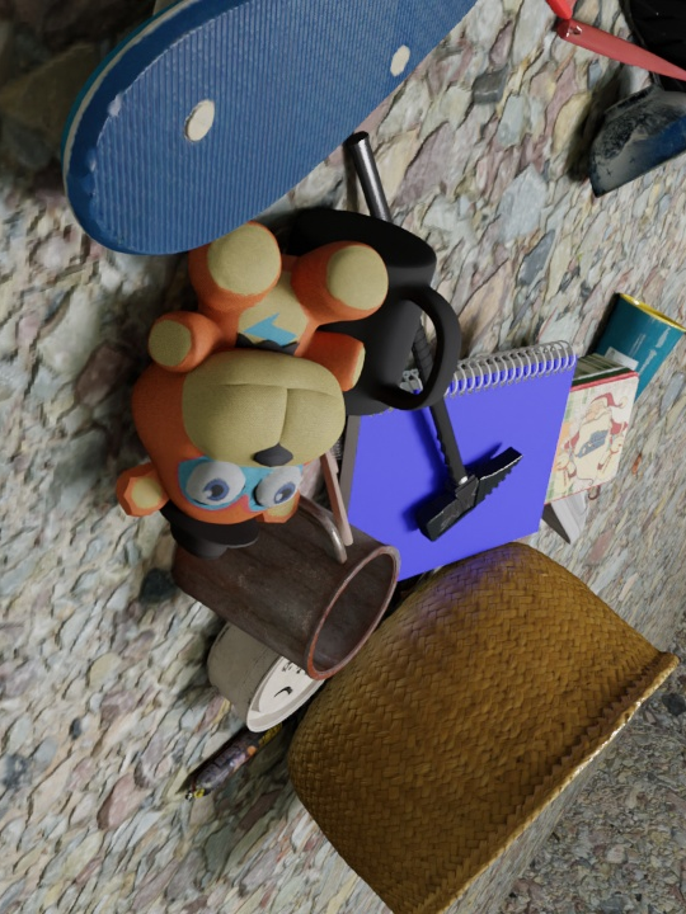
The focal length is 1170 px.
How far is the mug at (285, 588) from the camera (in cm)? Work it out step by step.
Edges: (179, 546), (352, 658)
Physical size ≈ 12.1 cm
Size in pixels = √((352 - 179)² + (658 - 546)²) = 206 px
Depth = focal length · physical size / size in pixels = 1170 · 12.1 / 206 = 68.7 cm
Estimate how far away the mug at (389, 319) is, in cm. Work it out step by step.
Edges: (342, 210), (421, 409)
Physical size ≈ 11.5 cm
Size in pixels = √((421 - 342)² + (409 - 210)²) = 214 px
Depth = focal length · physical size / size in pixels = 1170 · 11.5 / 214 = 62.9 cm
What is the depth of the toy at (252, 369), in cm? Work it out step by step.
Edges: (316, 249), (215, 557)
Physical size ≈ 15.8 cm
Size in pixels = √((316 - 215)² + (557 - 249)²) = 324 px
Depth = focal length · physical size / size in pixels = 1170 · 15.8 / 324 = 57.1 cm
